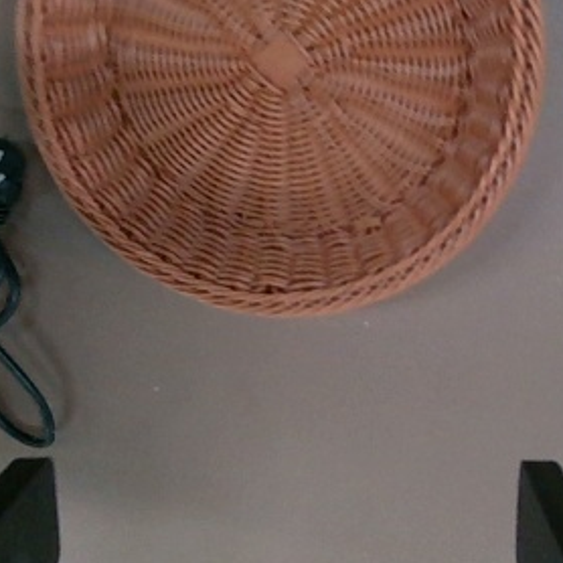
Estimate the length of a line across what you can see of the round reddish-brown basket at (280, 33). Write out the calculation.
Real size ~ 28.9 cm
Edges: (19, 43), (541, 43)
Size in the image = 541 - 19 = 522 px
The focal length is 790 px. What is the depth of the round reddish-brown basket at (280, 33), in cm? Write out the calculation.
Depth = focal length * real size / size in the image = 790 * 28.9 / 522 = 43.7 cm
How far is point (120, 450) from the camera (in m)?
0.57
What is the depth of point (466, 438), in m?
0.55
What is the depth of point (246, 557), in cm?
59.2
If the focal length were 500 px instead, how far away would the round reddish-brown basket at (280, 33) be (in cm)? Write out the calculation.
Depth = focal length * real size / size in the image = 500 * 28.9 / 522 = 27.7 cm
